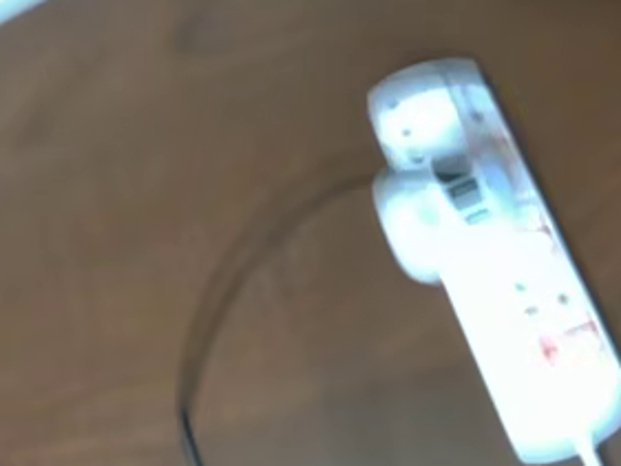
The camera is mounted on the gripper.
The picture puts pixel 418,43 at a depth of 44.3 cm.
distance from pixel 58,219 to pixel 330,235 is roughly 19.9 cm
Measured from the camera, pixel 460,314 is 38.6 cm away.
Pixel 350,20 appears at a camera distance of 46.0 cm.
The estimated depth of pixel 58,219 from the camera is 50.3 cm.
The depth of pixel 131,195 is 48.9 cm.
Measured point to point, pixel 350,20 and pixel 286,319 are 19.5 cm apart.
